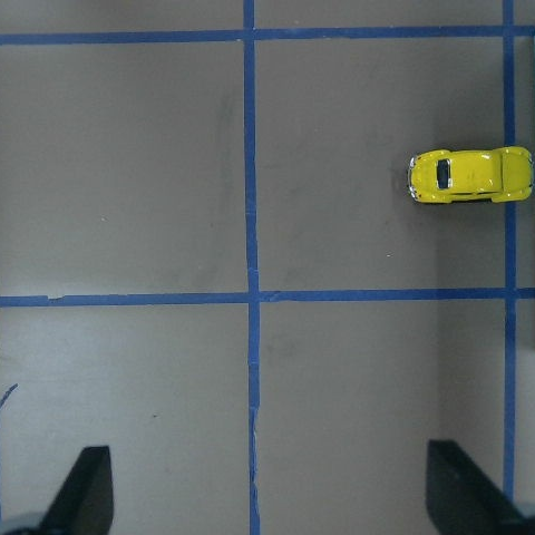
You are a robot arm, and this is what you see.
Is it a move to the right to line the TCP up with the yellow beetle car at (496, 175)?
yep
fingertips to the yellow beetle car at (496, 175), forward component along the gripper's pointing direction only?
roughly 28.6 centimeters
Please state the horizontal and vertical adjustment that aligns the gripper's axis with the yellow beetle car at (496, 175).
right by 21.5 centimeters, up by 11.0 centimeters
